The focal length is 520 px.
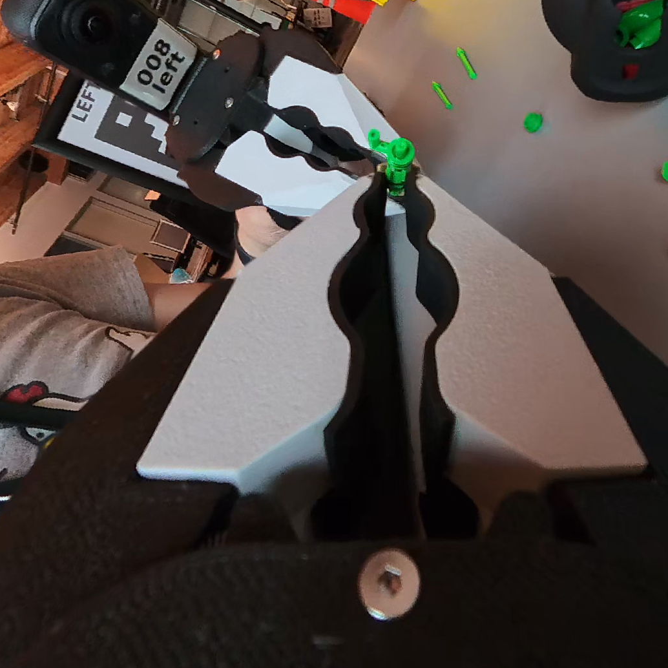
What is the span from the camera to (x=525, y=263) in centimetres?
9.4

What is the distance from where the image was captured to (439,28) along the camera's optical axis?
348mm

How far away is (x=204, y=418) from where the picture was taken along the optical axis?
0.08m

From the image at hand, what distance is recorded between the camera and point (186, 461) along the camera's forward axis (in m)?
0.07

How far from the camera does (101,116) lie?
2.755ft

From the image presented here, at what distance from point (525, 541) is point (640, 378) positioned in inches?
1.22

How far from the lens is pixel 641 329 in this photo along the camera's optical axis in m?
0.12

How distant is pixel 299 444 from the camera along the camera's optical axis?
0.240ft

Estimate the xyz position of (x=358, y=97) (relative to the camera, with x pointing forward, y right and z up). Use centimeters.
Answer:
(19.4, 1.0, 9.5)

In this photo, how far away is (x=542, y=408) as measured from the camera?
7.2 cm

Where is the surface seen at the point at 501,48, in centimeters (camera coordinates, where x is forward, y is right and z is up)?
(23.9, 8.7, 14.8)

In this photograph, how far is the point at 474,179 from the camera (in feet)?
0.74

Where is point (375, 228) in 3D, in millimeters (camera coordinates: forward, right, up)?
(128, 11, 27)
